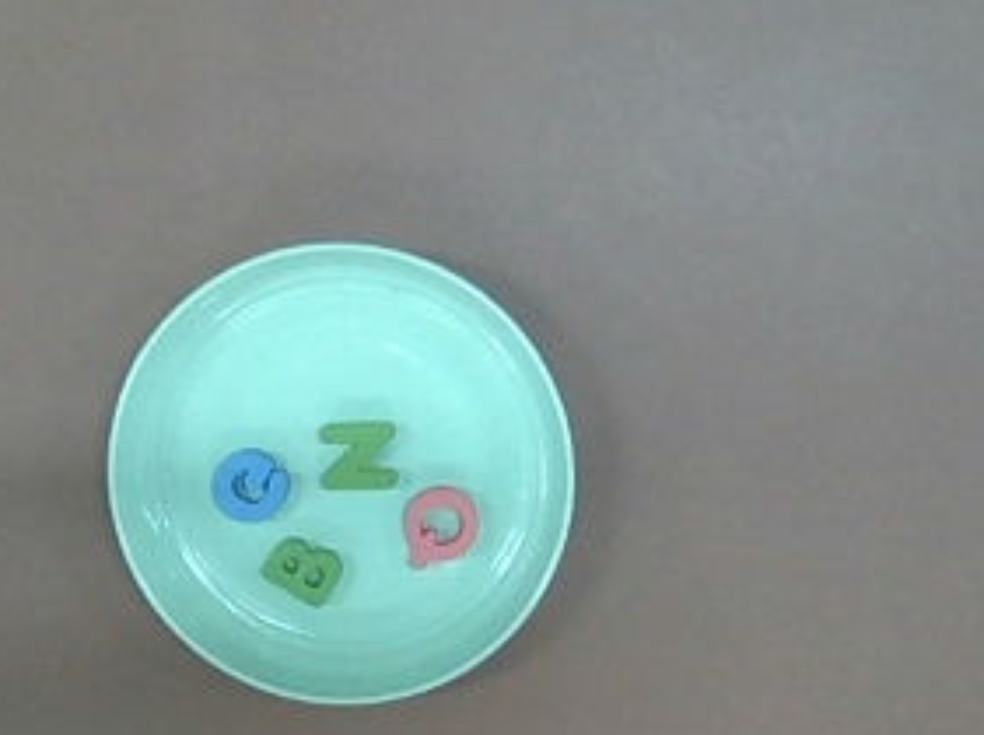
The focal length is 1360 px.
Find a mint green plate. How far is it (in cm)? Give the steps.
Location: (337, 428)
Endpoints: (110, 474), (572, 474)
Size in the image = 572 - 110 = 462 px
Real size ≈ 19.7 cm
Distance from the camera = focal length * real size / size in the image = 1360 * 19.7 / 462 = 58.0 cm
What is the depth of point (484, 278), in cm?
58.4
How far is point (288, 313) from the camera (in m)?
0.585
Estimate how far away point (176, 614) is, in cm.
58.8
